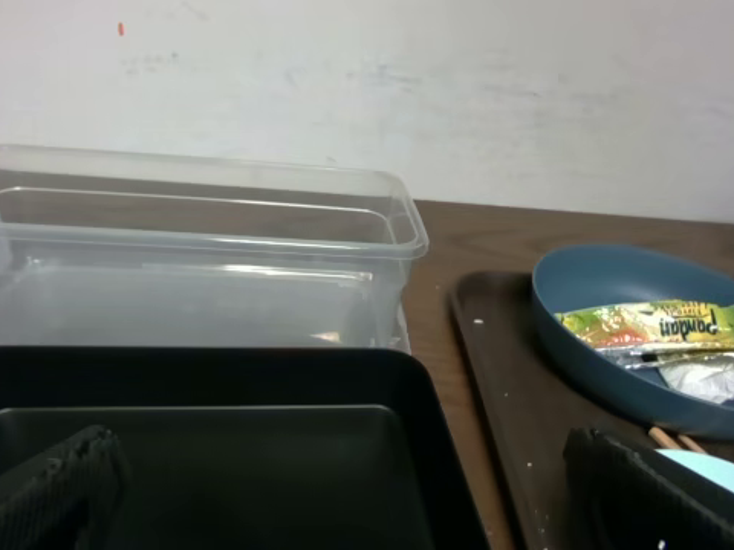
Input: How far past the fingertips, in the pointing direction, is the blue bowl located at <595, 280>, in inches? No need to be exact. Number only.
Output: 13
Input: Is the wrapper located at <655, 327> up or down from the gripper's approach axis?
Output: down
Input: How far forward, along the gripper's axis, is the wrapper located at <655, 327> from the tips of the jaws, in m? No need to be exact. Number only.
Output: 0.24
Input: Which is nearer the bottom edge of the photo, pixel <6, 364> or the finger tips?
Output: the finger tips
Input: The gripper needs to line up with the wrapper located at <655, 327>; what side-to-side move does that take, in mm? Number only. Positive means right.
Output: 231
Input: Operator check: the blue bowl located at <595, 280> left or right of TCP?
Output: right
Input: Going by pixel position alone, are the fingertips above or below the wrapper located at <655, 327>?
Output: below
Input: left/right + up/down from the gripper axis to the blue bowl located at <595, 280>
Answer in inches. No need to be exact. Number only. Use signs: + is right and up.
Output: 9, -5
